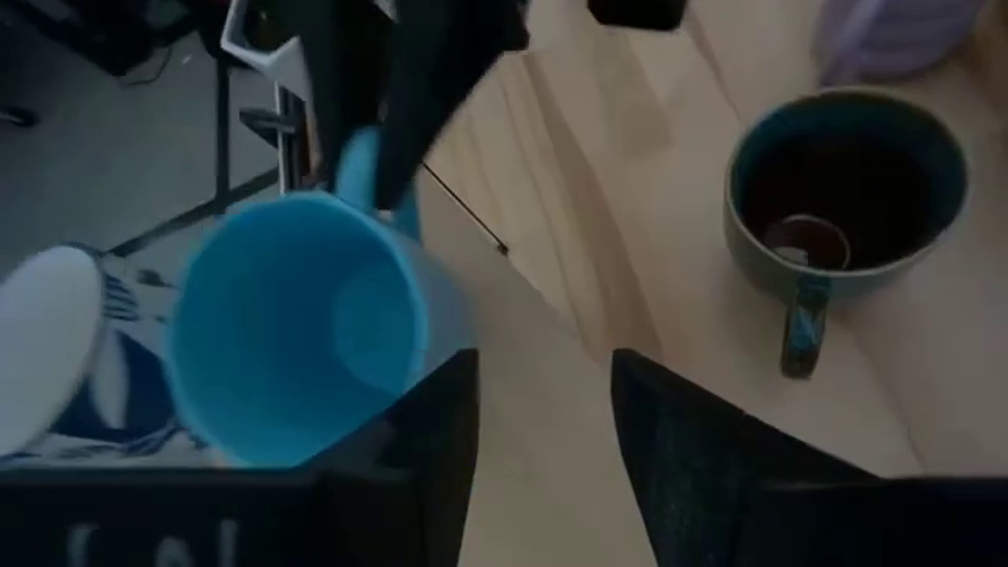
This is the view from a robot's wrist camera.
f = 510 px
(1) Let me know the depth of the green mug seen at column 844, row 191. Give it in cm.
Solution: Roughly 29.8 centimeters.
(2) Along its longest axis, how long is the handle seen at column 807, row 309? Give it in cm.
Solution: 4.8 centimeters or so.
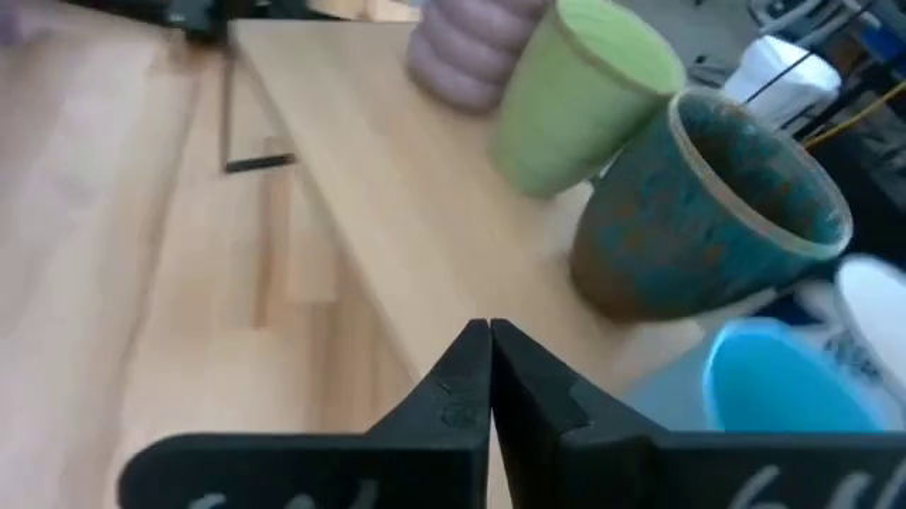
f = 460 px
(3) Let me know the depth of the speckled mug seen at column 715, row 214. Give it in cm.
Solution: Roughly 18.2 centimeters.
(4) Along its longest axis, how long is the speckled mug seen at column 715, row 214? Give it in cm.
Solution: 12.8 centimeters or so.
